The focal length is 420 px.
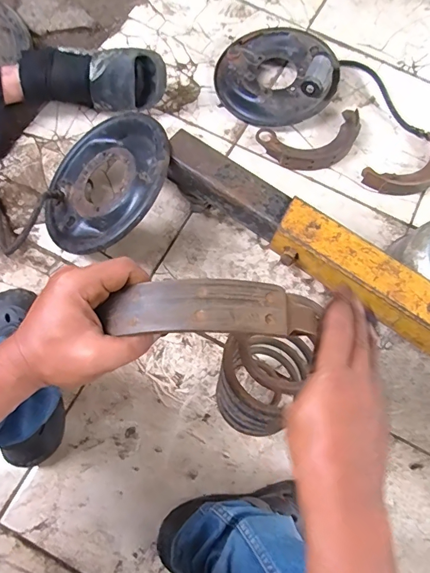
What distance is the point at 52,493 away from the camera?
2.109ft

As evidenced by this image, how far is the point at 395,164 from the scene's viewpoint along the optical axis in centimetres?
89.1

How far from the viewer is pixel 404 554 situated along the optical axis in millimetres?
646

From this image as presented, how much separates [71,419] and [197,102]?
27.86 inches

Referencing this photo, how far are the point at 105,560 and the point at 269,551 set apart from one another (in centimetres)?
30.1

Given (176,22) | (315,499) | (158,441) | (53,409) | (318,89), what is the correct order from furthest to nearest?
(176,22)
(318,89)
(158,441)
(53,409)
(315,499)

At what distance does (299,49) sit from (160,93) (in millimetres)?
335

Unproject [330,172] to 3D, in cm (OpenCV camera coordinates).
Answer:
(24.3, -23.9, 87.4)

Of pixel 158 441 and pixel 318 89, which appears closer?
pixel 158 441

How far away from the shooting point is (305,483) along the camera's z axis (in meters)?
0.28

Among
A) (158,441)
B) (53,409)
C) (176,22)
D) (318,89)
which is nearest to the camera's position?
(53,409)

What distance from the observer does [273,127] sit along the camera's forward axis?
89.2 centimetres

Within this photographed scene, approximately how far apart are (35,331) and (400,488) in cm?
65.7

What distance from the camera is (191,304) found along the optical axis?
0.937ft

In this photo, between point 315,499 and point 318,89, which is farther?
point 318,89

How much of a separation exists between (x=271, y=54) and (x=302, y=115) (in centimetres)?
17.7

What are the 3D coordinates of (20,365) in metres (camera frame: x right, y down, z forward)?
(-0.135, 0.055, 0.288)

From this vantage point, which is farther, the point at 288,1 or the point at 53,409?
the point at 288,1

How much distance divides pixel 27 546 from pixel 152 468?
20.9 cm

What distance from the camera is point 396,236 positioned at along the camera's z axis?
0.84 m

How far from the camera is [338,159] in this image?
0.88 metres

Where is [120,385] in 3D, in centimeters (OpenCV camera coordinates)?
(-16.2, 17.0, 71.4)

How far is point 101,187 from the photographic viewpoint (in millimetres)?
836
